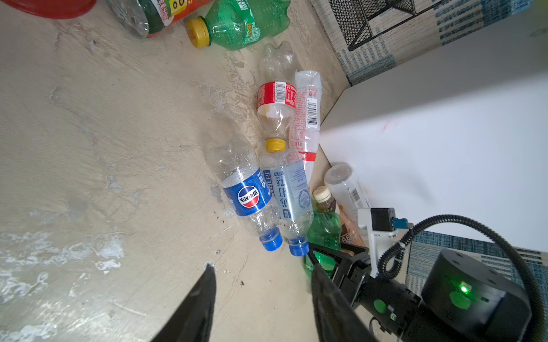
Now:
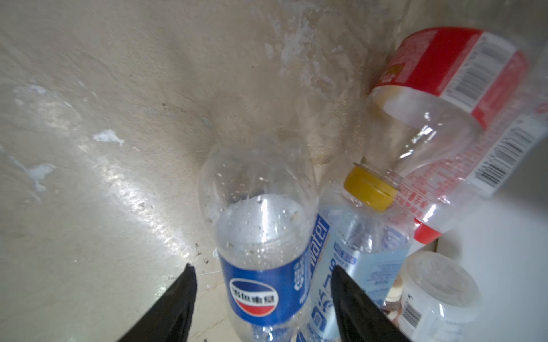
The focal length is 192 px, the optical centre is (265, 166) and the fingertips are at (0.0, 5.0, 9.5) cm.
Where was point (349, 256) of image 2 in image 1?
[280, 172]
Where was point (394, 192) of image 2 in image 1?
[284, 141]
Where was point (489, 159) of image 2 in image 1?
[308, 116]
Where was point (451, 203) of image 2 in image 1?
[309, 138]
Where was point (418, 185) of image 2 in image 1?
[295, 138]
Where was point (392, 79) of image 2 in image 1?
[260, 103]
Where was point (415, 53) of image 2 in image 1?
[262, 93]
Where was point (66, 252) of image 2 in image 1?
[155, 237]
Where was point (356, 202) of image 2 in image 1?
[273, 152]
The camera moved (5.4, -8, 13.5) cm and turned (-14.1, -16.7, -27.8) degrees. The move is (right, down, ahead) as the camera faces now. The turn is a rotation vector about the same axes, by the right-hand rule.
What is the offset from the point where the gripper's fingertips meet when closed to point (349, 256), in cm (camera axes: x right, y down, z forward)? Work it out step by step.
Same point in image 1: (280, 172)
Lens distortion: small
Corrected for the turn = (280, 172) rotated by (14.1, 16.7, 27.8) degrees = (345, 146)
Disparity in y = 146 − 256 = -110 px
Pixels from centre = 146 − 166 = -20 px
Depth = (focal length × move down − pixels from centre × move ahead) ÷ disparity = (192 × (-8) − (-20) × 13.5) ÷ (-110) = (-1536 − (-270)) ÷ (-110) = -1266 ÷ (-110) = 11.5 cm
Right of the camera ≈ 5.1 cm
Down from the camera ≈ 5.1 cm
From the fingertips = (right, down, depth) − fingertips = (5.1, 5.1, 11.5) − (0.0, 5.0, 9.5) = (5.1, 0.1, 2.0) cm
Is that point where the fingertips would close? no
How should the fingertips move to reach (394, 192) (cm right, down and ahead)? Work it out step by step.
Same point in image 1: (284, 141)
Lens distortion: small
Corrected for the turn = (284, 141) rotated by (14.1, 16.7, 27.8) degrees = (369, 116)
Disparity in y = 116 − 192 = -76 px
Pixels from centre = 116 − 166 = -50 px
Depth = (focal length × move down − pixels from centre × move ahead) ÷ disparity = (192 × (-8) − (-50) × 13.5) ÷ (-76) = (-1536 − (-675)) ÷ (-76) = -861 ÷ (-76) = 11.3 cm
Right of the camera = (x − centre x) × depth ÷ focal length = (394 − 265) × 11.3 ÷ 192 = 7.6 cm
Down from the camera = (y − centre y) × depth ÷ focal length = (192 − 166) × 11.3 ÷ 192 = 1.5 cm
From the fingertips = (right, down, depth) − fingertips = (7.6, 1.5, 11.3) − (0.0, 5.0, 9.5) = (7.6, -3.5, 1.8) cm
Is that point where the fingertips would close? no
